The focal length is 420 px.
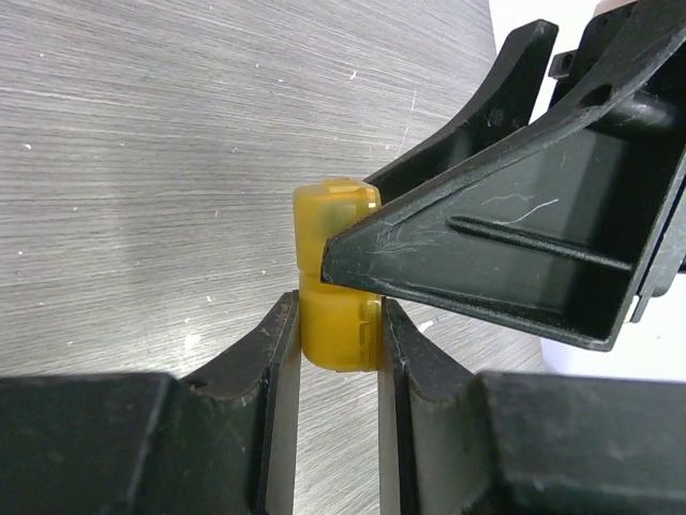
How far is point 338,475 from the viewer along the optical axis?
316mm

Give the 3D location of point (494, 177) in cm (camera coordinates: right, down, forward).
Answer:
(4.0, -2.2, 11.0)

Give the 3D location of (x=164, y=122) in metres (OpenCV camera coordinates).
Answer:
(-0.109, -0.083, 0.255)

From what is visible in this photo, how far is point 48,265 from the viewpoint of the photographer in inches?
8.08

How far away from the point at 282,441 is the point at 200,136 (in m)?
0.232

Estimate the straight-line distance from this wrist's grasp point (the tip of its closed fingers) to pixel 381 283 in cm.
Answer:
3.9

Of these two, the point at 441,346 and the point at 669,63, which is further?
the point at 441,346

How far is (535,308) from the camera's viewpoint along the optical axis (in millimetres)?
123

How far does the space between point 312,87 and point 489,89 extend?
21.3 cm

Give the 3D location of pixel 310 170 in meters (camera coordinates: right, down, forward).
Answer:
(-0.026, -0.071, 0.333)

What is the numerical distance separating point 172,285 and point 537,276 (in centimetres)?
20.1

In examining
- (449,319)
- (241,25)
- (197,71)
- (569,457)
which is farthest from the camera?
(449,319)

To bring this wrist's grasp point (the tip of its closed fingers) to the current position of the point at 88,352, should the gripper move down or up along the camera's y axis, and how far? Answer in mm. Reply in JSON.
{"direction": "down", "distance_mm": 30}

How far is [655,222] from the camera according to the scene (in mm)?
105

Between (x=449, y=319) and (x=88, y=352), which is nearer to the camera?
(x=88, y=352)

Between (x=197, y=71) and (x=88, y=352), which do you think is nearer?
(x=88, y=352)

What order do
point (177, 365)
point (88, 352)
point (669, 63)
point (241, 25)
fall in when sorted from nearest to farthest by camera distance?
point (669, 63)
point (88, 352)
point (177, 365)
point (241, 25)

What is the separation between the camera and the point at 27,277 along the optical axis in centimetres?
19.9

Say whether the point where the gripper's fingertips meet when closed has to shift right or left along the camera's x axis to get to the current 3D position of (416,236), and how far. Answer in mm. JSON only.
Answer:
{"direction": "right", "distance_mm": 22}

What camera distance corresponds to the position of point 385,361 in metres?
0.093

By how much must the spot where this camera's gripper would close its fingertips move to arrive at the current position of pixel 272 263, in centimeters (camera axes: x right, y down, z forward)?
(-4.7, -1.4, 14.8)

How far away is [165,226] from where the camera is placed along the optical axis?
248 millimetres

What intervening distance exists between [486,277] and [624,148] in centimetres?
5.0

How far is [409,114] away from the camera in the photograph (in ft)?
1.442

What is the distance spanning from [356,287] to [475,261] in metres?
0.034

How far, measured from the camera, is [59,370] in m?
0.203

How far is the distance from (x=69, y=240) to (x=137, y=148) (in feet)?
0.215
